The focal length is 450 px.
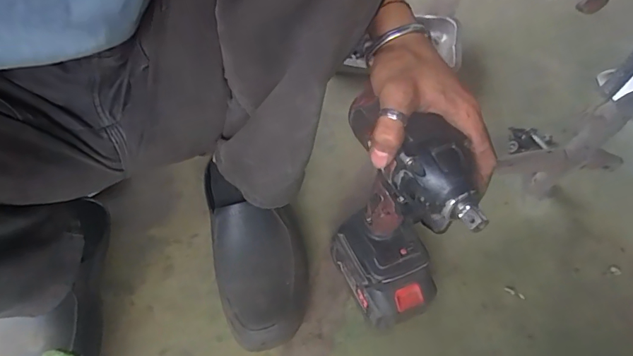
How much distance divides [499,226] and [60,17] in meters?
0.51

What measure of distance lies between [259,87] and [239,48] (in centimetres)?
3.7

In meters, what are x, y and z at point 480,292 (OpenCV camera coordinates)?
(0.188, 0.132, 0.515)

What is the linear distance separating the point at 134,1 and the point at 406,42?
0.20 m

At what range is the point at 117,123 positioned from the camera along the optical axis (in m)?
0.42

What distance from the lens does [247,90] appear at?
1.164 ft

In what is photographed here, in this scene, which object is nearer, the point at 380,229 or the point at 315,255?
the point at 380,229

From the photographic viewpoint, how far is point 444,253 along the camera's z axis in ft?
1.79

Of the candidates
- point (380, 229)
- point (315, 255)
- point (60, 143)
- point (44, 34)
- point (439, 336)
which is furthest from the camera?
point (315, 255)

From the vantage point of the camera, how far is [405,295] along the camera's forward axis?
44.9cm

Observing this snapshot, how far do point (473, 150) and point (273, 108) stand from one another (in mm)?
156

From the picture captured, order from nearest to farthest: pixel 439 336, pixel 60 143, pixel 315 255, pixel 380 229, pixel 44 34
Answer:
pixel 44 34, pixel 60 143, pixel 380 229, pixel 439 336, pixel 315 255

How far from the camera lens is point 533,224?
57.8 cm

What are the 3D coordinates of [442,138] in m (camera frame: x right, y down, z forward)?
(0.093, -0.029, 0.330)

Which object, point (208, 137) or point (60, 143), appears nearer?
point (60, 143)

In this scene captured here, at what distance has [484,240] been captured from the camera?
0.55 m

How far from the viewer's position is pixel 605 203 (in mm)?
623

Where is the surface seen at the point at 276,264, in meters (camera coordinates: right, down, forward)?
(-0.043, 0.092, 0.480)

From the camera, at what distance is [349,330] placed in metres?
0.49

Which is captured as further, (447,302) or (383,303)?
(447,302)

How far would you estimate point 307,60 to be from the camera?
301 millimetres

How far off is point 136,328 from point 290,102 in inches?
12.38

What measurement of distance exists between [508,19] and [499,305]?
67.8 centimetres
